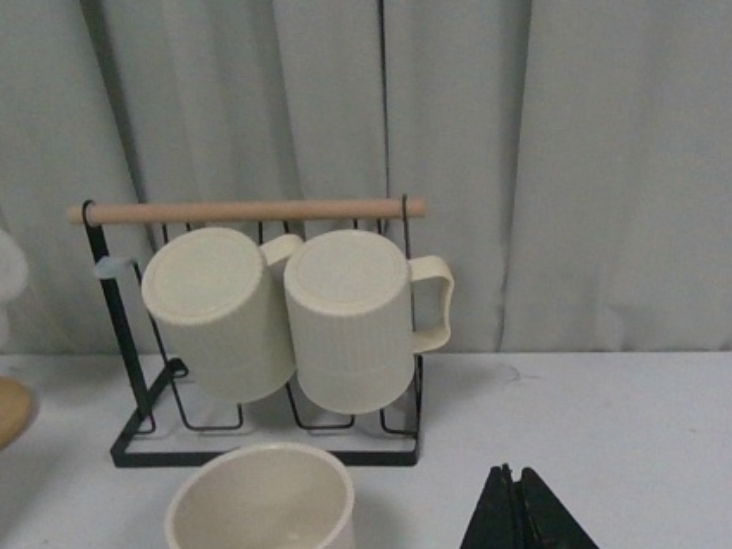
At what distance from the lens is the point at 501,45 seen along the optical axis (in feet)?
1.543

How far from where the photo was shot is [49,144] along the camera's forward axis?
1.756 feet

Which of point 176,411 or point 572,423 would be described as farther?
point 176,411

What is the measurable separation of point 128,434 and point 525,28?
0.410 meters

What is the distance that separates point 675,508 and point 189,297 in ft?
1.113

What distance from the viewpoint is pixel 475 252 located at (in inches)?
21.64

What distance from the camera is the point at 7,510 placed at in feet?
1.585

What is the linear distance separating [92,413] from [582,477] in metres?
0.395

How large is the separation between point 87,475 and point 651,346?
1.547ft

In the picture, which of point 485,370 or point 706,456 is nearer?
point 706,456

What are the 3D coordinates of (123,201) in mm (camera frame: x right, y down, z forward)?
(-189, -57, 562)

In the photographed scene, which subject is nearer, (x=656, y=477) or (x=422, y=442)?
(x=656, y=477)

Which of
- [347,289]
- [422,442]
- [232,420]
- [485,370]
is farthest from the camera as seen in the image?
[485,370]

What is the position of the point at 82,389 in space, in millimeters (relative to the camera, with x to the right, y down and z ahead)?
(-246, 101, 614)

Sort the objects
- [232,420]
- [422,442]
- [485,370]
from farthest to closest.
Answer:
[485,370]
[232,420]
[422,442]

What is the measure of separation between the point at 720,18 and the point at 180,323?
0.394 meters

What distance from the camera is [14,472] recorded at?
20.42 inches

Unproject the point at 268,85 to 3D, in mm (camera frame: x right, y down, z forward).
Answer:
(-69, -135, 511)

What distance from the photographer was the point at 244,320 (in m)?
0.421

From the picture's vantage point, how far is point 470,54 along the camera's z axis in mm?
473

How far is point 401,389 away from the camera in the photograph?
0.461m

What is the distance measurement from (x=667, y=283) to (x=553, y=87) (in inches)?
7.76

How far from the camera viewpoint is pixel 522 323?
0.589 metres
